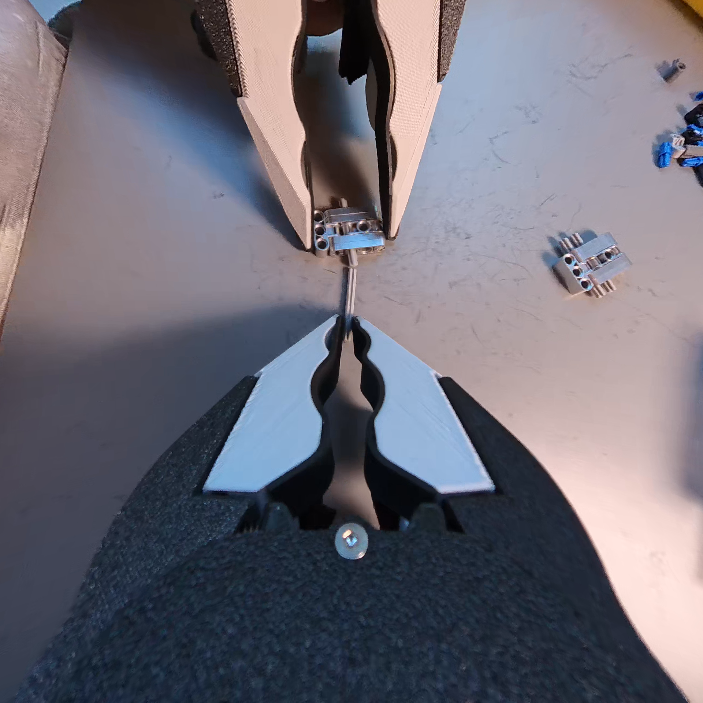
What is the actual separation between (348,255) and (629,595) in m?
0.217

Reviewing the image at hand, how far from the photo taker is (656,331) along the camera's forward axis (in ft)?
0.558

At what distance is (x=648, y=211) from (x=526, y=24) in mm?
156

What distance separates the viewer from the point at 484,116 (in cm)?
18.8

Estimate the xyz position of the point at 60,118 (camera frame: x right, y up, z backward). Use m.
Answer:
(-0.159, 0.127, -0.161)

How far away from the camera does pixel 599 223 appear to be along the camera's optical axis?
0.181 metres

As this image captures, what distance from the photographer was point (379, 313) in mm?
158

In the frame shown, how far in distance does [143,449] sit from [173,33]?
24.1 centimetres

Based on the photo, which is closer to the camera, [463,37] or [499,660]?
[499,660]

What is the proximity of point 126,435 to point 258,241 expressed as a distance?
0.374 feet

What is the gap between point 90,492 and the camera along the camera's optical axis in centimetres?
12.9

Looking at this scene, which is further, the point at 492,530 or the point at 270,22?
the point at 270,22

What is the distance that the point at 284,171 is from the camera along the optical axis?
126 millimetres

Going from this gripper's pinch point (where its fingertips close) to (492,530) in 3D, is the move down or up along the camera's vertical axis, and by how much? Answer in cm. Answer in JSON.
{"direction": "down", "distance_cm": 4.9}

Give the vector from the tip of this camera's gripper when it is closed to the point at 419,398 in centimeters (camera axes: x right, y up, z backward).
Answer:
(2.0, -2.9, 6.4)

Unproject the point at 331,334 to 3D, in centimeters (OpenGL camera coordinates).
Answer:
(-0.8, 0.7, -12.3)

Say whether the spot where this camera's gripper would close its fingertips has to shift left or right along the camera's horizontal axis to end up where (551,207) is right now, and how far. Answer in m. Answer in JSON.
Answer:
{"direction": "right", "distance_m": 0.122}

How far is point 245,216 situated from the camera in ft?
0.528

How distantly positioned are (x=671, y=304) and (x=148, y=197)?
11.93 inches

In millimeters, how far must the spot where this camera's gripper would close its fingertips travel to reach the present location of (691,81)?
306

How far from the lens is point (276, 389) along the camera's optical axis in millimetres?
91

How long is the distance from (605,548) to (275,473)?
0.575 feet

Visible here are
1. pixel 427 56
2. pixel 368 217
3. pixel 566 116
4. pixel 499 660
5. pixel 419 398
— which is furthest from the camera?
pixel 566 116

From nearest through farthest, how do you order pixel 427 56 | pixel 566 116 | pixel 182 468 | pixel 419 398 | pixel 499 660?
pixel 499 660, pixel 182 468, pixel 419 398, pixel 427 56, pixel 566 116

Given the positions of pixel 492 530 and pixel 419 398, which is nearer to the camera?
pixel 492 530

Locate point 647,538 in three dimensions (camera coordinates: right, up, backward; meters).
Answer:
(0.148, -0.093, -0.147)

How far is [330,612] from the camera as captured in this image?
4.3 cm
